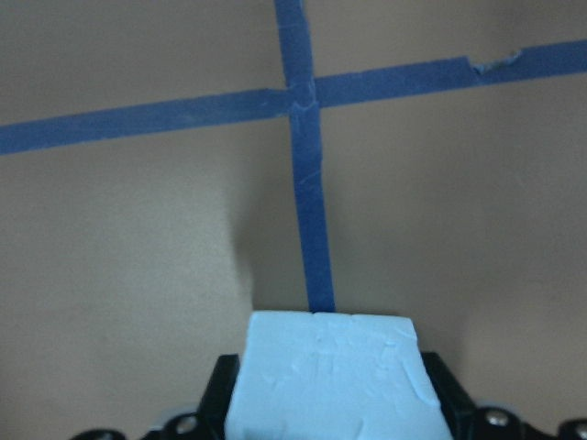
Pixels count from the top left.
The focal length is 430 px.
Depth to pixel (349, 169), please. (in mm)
149

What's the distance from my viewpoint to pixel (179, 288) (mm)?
166

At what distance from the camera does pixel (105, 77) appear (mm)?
145

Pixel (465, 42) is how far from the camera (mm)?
135

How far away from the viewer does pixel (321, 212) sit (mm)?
154

